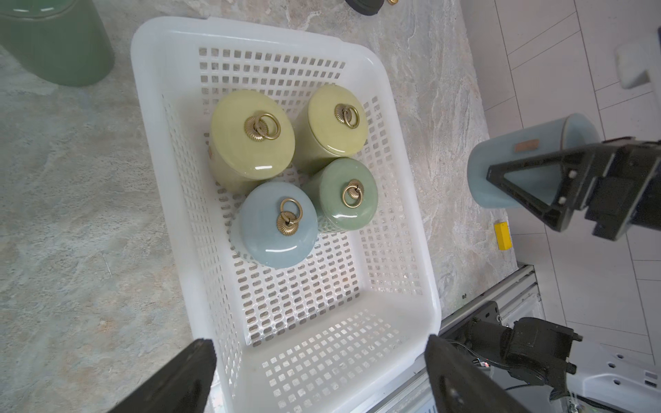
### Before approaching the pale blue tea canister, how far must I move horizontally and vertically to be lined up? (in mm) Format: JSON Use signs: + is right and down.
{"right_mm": 195, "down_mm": -25}

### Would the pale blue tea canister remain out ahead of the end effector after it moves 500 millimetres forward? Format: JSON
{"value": false}

